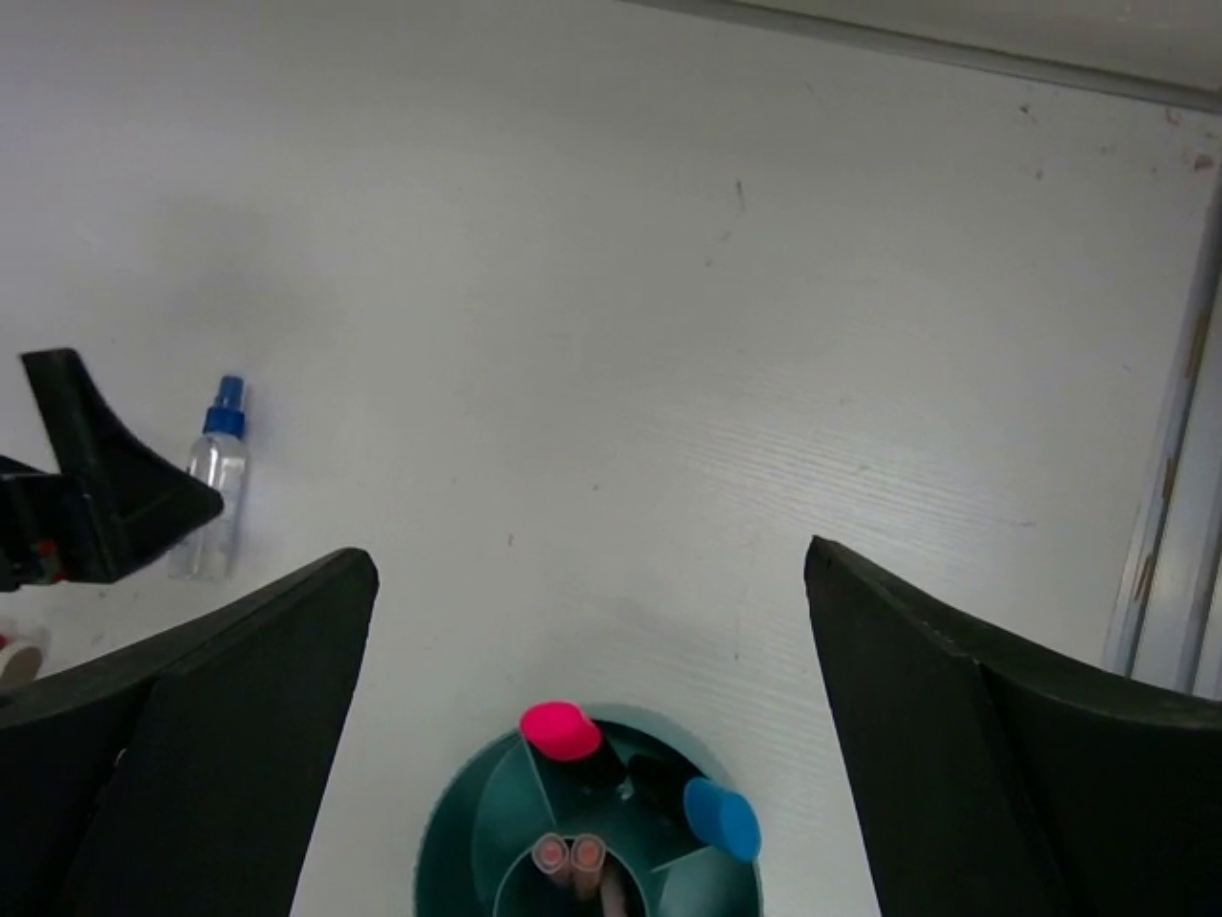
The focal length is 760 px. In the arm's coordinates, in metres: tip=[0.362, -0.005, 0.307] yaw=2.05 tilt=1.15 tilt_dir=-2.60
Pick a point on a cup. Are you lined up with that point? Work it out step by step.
Cup: at (449, 860)
Where the gripper would land if lowered vertically: (674, 633)
Gap right in the image ≈ -0.106 m
Gap up in the image ≈ -0.107 m
Image right, in the arm's axes = (cos(yaw), sin(yaw)) = (cos(2.05), sin(2.05)) = (-0.461, 0.887)
Image up, in the arm's axes = (-sin(yaw), cos(yaw)) = (-0.887, -0.461)
Move = gap right × image right + gap up × image up = -0.106 × (-0.461, 0.887) + (-0.107) × (-0.887, -0.461) = (0.144, -0.045) m
Target = tip + move = (0.362, -0.005) + (0.144, -0.045) = (0.506, -0.050) m
Length of the move = √(0.144² + (-0.045)²) = 0.151 m
Lined up (within 0.02 m)? 0.151 ≥ 0.02, so no
